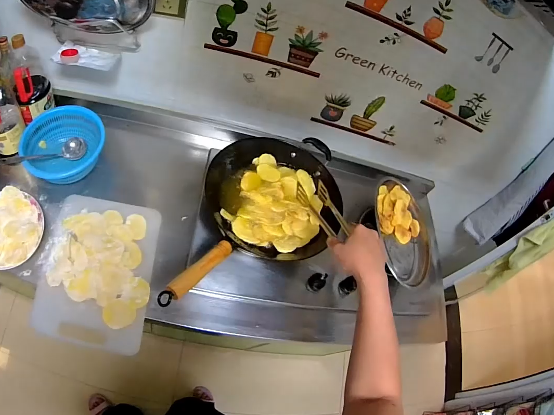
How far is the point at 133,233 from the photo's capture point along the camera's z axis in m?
0.649

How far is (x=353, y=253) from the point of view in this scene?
492 mm

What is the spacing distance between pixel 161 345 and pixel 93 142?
0.996 metres

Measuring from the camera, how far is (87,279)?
55.9 centimetres

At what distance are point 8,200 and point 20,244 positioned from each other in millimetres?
125

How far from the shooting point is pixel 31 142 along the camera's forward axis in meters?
0.597

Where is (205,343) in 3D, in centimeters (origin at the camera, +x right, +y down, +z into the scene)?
(-29.2, 61.3, 131.3)

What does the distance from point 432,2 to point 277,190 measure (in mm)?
569

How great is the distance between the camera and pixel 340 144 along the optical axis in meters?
0.926

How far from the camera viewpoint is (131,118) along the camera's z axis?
0.842 meters

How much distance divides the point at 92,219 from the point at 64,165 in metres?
0.173

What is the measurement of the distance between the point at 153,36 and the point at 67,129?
319 mm

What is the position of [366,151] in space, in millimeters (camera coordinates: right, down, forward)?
(280, -165, 949)

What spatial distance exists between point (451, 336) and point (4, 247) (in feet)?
7.198

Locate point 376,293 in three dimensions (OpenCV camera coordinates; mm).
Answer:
(150, 127, 448)

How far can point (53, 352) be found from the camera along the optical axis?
0.989m

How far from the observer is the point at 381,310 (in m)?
0.437

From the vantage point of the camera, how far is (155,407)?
1.103 m
